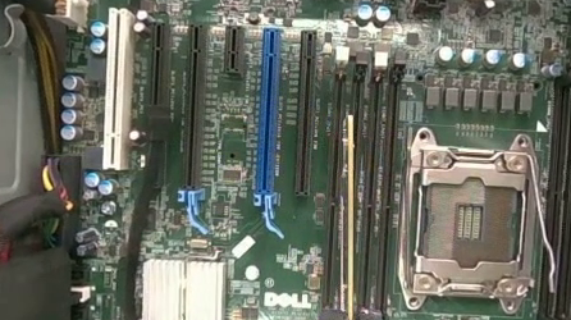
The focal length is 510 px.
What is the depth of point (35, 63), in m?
0.263
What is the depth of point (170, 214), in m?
0.284
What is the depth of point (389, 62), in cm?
28.0
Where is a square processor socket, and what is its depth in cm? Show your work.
Pixel: (469, 205)
Endpoints: (463, 295), (472, 148)
Size in the image = √((472 - 463)² + (295 - 148)²) = 147 px
Physical size ≈ 8.3 cm
Depth = focal length · physical size / size in the image = 510 · 8.3 / 147 = 28.8 cm
